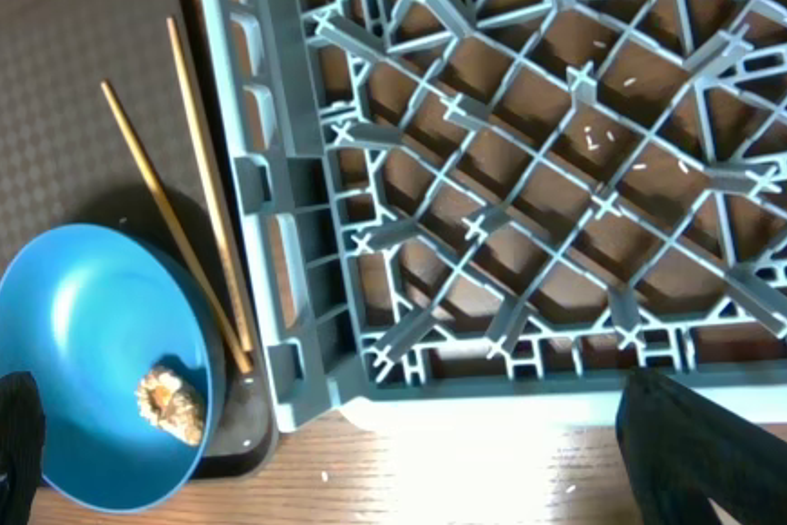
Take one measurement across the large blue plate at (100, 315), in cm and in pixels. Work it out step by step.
Actual size ~ 19.7 cm
Edges: (50, 232), (173, 490)
Size in pixels = sqrt((173 - 50)**2 + (490 - 232)**2) = 286 px
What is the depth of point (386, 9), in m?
0.345
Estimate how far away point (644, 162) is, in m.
0.304
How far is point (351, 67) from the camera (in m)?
0.354
